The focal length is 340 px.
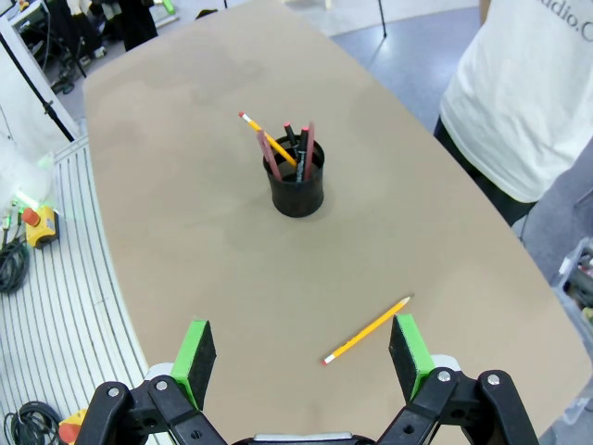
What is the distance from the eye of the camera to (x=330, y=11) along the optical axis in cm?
237.4

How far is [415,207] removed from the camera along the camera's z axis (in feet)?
1.680

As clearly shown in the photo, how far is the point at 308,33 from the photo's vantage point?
0.728m

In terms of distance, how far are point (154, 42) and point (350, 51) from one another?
172.6cm

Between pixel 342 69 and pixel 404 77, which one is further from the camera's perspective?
pixel 404 77

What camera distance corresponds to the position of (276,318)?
0.455 meters

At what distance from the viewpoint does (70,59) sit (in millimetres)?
2349

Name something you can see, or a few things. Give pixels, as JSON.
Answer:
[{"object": "black mesh pen holder", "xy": [296, 190]}]

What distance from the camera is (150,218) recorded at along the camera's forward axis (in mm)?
534

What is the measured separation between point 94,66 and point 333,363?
3088 millimetres

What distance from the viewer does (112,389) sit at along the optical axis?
89mm

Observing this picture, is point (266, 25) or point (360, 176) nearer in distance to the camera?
point (360, 176)

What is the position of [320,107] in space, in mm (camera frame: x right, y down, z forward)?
(45, -238, 614)

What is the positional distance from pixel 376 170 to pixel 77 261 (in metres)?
0.668

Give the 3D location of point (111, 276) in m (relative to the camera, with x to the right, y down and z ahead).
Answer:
(-0.392, 0.095, 0.637)

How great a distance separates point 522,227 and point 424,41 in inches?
62.86

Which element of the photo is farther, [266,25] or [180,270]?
[266,25]

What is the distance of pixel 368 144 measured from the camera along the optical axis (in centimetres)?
57.0
